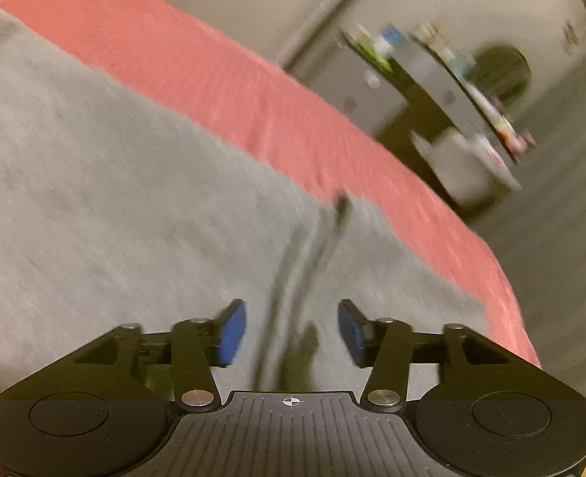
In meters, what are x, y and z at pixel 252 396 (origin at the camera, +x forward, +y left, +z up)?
(0.063, 0.009, -0.035)

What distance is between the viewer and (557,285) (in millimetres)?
1022

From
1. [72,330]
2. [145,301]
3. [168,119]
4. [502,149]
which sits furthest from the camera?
[502,149]

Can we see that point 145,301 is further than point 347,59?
No

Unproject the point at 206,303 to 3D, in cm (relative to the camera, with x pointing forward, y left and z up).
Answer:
(16.6, 4.7, -3.5)

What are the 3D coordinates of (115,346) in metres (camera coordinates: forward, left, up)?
(0.082, 0.054, -0.033)

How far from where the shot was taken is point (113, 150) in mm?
159

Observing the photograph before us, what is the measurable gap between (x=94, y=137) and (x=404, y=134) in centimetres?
157.5

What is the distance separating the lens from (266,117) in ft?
1.202

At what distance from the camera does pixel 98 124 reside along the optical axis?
0.157 m

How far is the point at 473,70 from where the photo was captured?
4.707 ft

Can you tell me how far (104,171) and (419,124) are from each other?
5.202 ft

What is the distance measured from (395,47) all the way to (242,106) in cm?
147.8

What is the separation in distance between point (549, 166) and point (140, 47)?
1.851 metres

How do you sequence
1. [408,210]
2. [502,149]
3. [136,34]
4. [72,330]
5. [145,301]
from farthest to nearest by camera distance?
[502,149], [408,210], [136,34], [145,301], [72,330]

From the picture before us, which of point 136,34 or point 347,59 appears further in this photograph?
point 347,59

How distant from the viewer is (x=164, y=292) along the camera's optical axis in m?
0.153

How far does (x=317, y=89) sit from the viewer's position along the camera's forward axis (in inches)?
52.89

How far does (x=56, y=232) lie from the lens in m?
0.120

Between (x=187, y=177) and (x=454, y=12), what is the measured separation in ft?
6.042

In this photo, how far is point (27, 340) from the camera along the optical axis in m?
0.089

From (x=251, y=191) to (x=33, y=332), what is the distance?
163mm
